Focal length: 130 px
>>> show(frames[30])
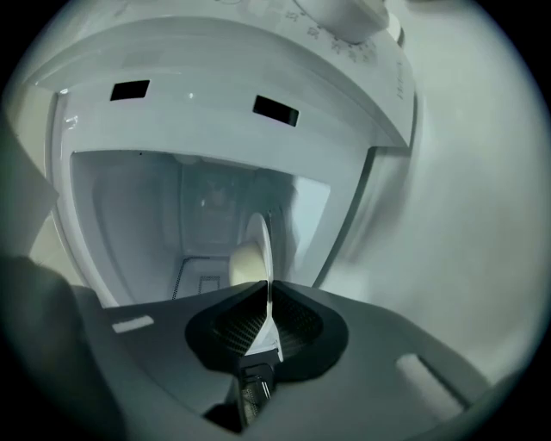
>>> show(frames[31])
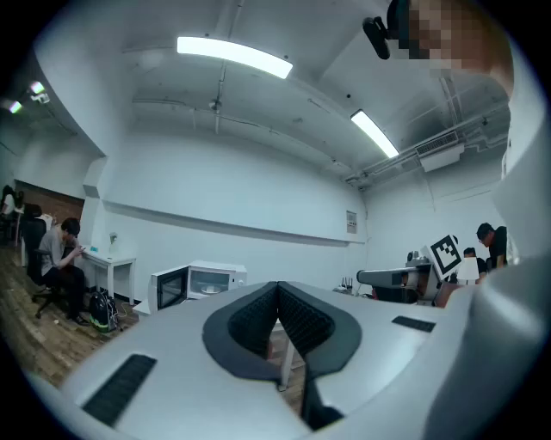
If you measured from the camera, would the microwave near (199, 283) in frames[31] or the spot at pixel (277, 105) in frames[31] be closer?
The microwave near (199, 283) in frames[31]
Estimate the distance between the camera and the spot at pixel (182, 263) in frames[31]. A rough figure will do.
161 centimetres
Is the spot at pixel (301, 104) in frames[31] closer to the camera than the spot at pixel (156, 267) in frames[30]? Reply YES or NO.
NO
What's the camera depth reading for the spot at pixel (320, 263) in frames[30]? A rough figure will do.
12 centimetres
